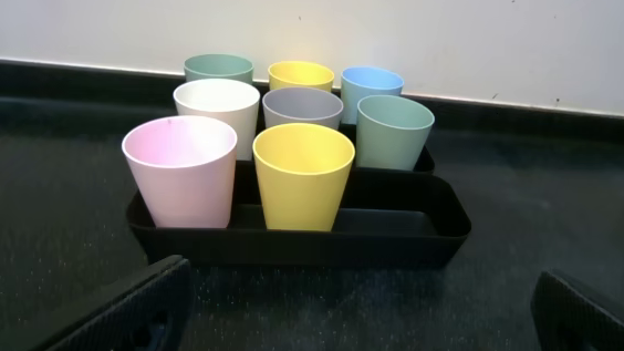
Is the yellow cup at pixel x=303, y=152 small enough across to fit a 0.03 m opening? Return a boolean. False
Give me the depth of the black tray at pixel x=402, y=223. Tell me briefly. Estimated at 0.350 m.
